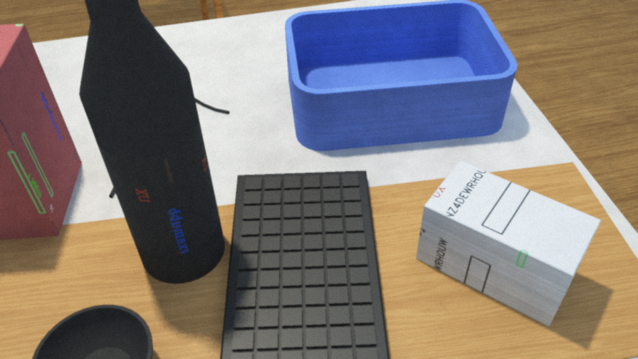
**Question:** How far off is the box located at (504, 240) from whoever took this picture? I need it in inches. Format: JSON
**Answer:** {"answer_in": 17.9}

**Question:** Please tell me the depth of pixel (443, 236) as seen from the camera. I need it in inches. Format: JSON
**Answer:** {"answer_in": 19.4}

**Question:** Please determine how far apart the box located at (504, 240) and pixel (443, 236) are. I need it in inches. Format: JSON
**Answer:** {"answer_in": 2.1}

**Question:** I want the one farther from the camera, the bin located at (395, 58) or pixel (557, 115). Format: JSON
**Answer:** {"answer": "pixel (557, 115)"}

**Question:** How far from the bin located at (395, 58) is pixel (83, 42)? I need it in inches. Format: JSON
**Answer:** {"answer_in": 16.5}

